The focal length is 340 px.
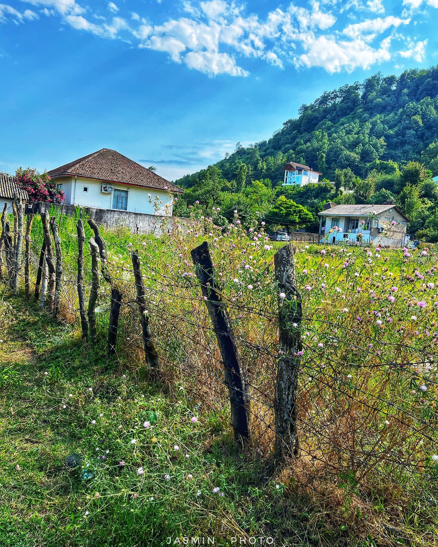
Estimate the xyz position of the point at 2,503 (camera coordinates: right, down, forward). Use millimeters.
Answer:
(-1297, 1377, 2062)

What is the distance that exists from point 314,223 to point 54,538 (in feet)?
161

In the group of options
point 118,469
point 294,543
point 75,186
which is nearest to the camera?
point 294,543

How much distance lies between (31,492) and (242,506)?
4.34 ft

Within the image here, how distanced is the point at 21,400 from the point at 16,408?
140 mm

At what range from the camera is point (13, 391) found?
3264mm

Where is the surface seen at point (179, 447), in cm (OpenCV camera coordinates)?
(-27, 118, 234)

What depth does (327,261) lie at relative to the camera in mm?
2996

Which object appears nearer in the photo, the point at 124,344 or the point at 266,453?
the point at 266,453

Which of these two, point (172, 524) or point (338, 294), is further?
point (338, 294)

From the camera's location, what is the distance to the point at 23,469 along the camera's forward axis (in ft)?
7.63

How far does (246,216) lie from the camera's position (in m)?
4.30

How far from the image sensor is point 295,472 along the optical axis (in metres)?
2.06

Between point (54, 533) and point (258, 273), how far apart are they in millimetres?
1959

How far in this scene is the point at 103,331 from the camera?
416cm

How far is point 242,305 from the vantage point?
2.68 meters

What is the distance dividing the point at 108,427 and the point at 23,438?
0.66m

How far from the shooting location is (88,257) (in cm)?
695

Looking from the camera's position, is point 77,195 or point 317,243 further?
point 77,195

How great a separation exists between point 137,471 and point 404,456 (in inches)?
60.8

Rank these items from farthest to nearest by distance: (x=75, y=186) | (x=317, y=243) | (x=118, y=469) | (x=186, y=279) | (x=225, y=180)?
1. (x=225, y=180)
2. (x=75, y=186)
3. (x=317, y=243)
4. (x=186, y=279)
5. (x=118, y=469)

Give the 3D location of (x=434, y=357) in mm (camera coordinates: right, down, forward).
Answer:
(1142, 445, 1821)

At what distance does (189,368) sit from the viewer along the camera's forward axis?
3.11 m
